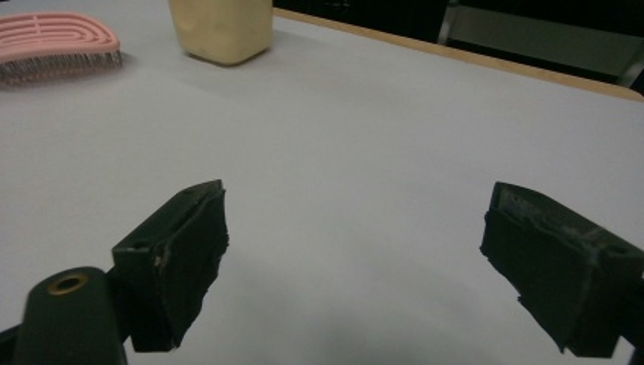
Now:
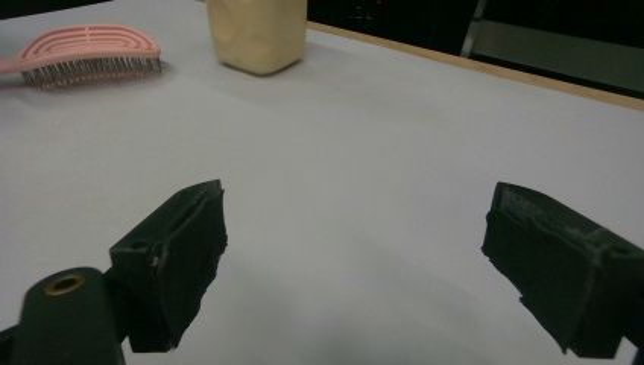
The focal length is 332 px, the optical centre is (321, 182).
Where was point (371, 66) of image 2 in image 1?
[341, 54]
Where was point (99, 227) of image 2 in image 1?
[52, 229]
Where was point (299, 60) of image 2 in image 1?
[267, 49]
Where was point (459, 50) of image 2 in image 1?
[436, 37]
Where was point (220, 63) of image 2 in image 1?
[185, 53]
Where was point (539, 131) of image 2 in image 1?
[505, 116]
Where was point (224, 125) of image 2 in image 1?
[187, 118]
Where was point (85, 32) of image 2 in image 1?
[34, 22]
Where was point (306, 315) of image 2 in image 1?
[267, 309]
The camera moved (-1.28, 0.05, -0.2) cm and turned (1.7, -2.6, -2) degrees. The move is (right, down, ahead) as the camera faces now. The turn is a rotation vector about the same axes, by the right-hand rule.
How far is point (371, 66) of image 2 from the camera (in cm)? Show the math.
Match in image 1: (341, 54)
Lens distortion: small
With the camera's turn undone = (341, 54) rotated by (-1.7, 2.6, 2) degrees = (360, 66)
Parallax in x = 360 - 371 = -11 px
Pixels from centre = 360 - 321 = 39 px
Depth = (focal length × move right - pixels from centre × move ahead) / parallax = (332 × (-1.28) - 39 × (-0.2)) / (-11) = (-424.96 - (-7.8)) / (-11) = -417.16 / (-11) = 37.9 cm
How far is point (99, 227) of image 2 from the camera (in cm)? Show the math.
Match in image 1: (52, 229)
Lens distortion: small
With the camera's turn undone = (52, 229) rotated by (-1.7, 2.6, 2) degrees = (73, 228)
Parallax in x = 73 - 99 = -26 px
Pixels from centre = 73 - 321 = -248 px
Depth = (focal length × move right - pixels from centre × move ahead) / parallax = (332 × (-1.28) - (-248) × (-0.2)) / (-26) = (-424.96 - 49.6) / (-26) = -474.56 / (-26) = 18.3 cm
